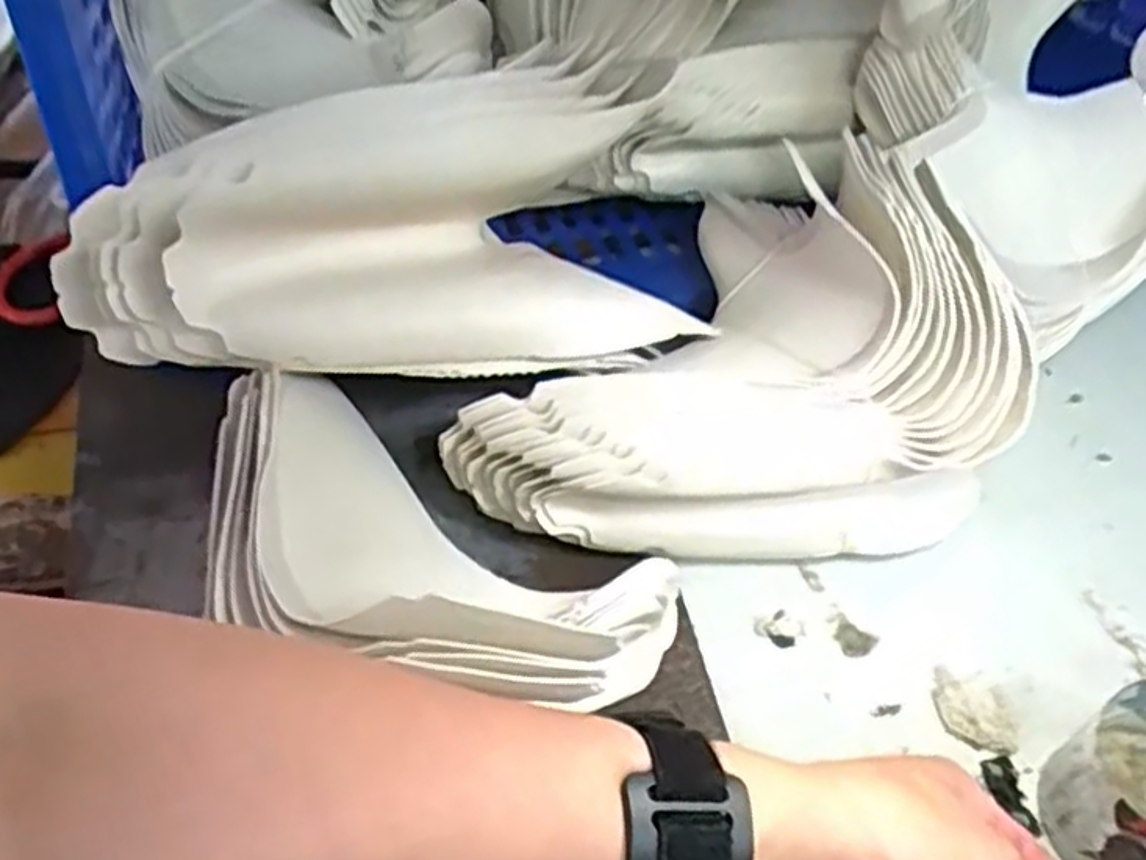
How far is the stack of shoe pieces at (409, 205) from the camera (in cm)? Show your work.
Opposite edges: (52, 267), (709, 329)
Physical size ≈ 25.8 cm
Size in the image = sqrt((709 - 52)^2 + (329 - 267)^2) = 660 px
Focal length ≈ 1030 px
Depth = focal length * physical size / size in the image = 1030 * 25.8 / 660 = 40.3 cm
